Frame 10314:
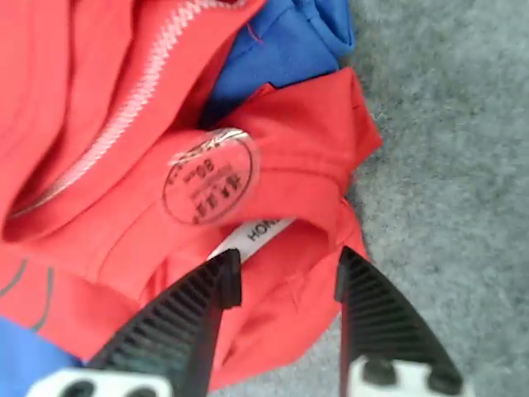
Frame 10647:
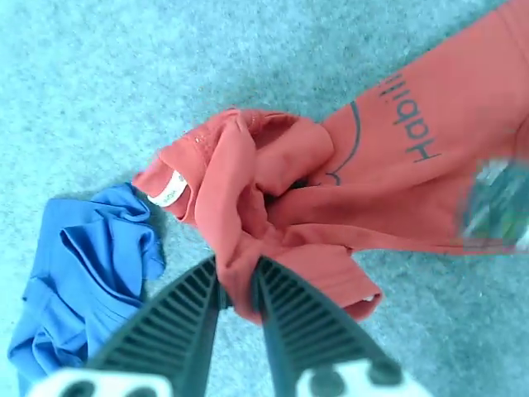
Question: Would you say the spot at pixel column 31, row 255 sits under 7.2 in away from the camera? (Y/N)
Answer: N

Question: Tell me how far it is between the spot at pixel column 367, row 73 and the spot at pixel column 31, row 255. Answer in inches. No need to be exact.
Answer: 14 in

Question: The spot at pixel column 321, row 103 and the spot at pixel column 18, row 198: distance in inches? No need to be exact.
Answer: 12 in

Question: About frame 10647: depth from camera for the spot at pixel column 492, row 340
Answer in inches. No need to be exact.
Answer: 10 in

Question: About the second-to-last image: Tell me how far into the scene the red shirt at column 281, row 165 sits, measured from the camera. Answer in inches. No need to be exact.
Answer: 6 in

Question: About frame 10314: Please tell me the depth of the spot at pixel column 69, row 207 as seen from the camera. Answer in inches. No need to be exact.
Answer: 6 in

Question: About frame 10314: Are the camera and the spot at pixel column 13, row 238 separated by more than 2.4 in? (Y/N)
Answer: Y

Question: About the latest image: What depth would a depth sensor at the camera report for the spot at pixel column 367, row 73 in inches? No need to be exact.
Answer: 11 in

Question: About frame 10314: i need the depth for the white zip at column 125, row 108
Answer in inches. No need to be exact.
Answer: 5 in

